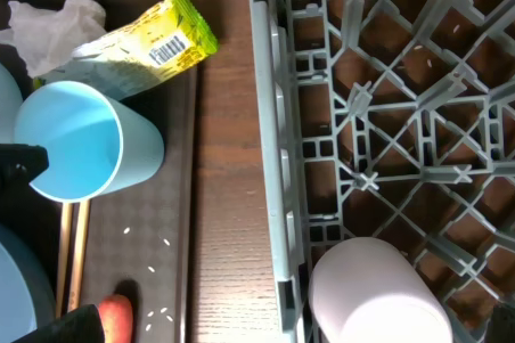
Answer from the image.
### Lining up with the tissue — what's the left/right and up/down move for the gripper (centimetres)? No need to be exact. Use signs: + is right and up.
[-21, 7]

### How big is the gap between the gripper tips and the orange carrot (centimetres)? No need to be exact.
27

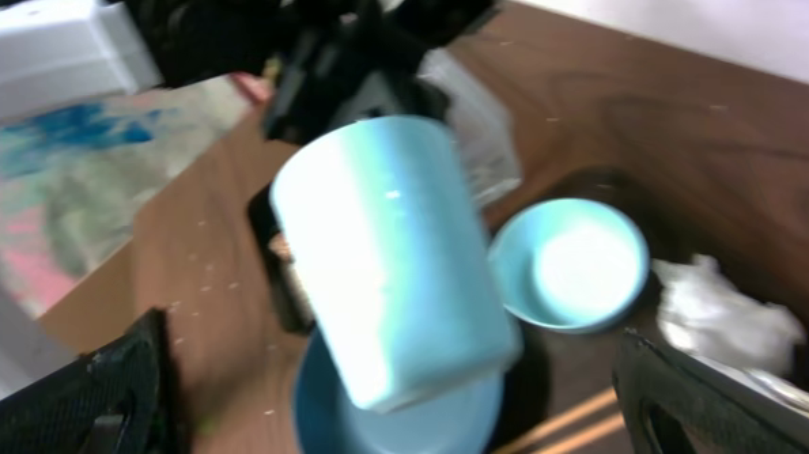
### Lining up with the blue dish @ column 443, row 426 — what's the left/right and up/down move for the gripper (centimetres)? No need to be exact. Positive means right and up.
[4, -25]

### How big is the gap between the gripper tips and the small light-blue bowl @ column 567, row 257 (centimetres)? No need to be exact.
36

